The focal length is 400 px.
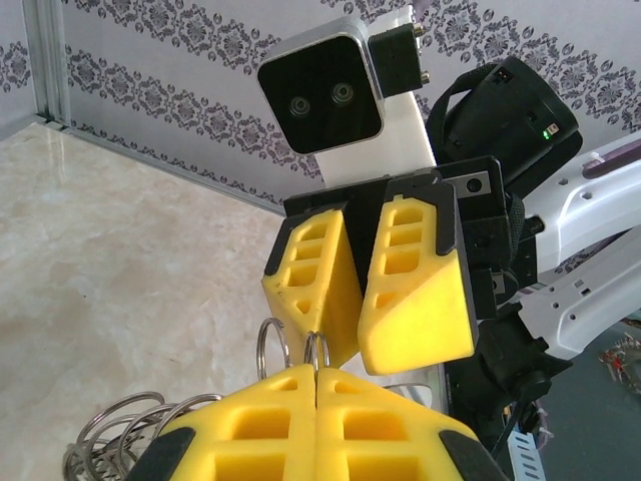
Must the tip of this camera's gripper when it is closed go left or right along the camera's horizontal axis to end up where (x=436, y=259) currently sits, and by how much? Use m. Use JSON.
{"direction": "right", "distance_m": 0.034}

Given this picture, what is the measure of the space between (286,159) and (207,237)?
22.0 centimetres

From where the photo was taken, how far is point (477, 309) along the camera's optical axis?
0.166 m

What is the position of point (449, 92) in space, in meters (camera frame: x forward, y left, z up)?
(0.234, -0.081, 0.090)

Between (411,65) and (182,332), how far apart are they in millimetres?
392

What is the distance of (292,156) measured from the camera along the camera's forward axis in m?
0.697

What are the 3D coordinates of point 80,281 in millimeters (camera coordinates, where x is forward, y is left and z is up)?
(455, 271, -43)

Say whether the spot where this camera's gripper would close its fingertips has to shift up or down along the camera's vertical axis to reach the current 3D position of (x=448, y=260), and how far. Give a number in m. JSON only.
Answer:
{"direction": "up", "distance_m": 0.030}

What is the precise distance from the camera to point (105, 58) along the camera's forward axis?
64.9 cm

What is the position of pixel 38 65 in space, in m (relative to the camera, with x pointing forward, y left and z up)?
(0.647, 0.457, 0.296)

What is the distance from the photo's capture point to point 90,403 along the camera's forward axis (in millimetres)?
364

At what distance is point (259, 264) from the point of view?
1.860 ft

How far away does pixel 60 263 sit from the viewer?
464 mm

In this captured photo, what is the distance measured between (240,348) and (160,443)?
0.412 m

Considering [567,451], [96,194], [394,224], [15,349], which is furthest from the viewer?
[96,194]

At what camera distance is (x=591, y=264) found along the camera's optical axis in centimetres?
38.1

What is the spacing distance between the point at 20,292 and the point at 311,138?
420 millimetres

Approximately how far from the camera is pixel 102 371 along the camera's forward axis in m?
0.389

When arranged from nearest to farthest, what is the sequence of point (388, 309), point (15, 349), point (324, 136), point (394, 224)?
point (388, 309)
point (394, 224)
point (324, 136)
point (15, 349)

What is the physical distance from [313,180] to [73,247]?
39.6cm

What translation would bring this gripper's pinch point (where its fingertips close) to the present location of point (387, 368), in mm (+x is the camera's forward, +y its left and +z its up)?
(11, -19, 1)

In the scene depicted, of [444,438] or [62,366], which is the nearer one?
[444,438]

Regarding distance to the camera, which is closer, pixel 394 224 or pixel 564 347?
pixel 394 224

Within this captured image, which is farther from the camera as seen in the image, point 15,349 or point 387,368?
point 15,349

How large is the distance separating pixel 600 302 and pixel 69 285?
1.816ft

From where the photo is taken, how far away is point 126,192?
0.588 metres

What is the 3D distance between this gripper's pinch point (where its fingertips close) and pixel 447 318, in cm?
4.3
